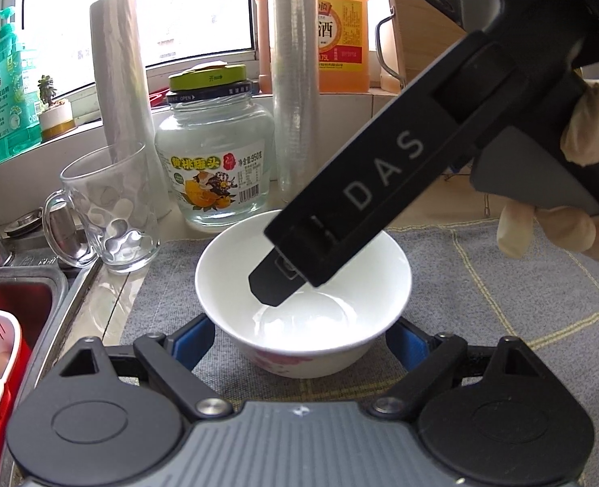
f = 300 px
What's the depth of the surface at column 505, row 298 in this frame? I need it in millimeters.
194

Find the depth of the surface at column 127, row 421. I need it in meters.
0.047

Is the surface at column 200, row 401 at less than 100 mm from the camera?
Yes.

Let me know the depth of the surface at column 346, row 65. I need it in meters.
0.312

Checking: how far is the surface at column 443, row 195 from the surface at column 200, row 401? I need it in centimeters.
35.9

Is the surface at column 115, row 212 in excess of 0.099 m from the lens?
Yes.

